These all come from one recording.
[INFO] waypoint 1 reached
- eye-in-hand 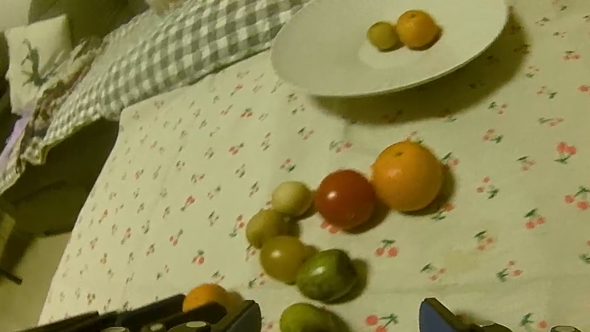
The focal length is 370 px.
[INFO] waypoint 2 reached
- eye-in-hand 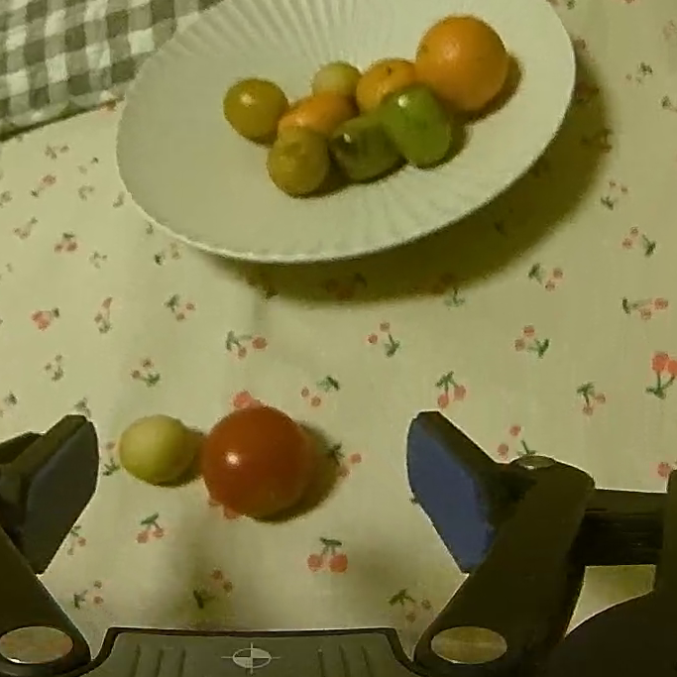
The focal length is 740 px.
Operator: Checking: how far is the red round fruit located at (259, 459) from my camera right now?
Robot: Approximately 22.6 cm.
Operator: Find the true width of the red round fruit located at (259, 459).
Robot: I'd say 3.7 cm.
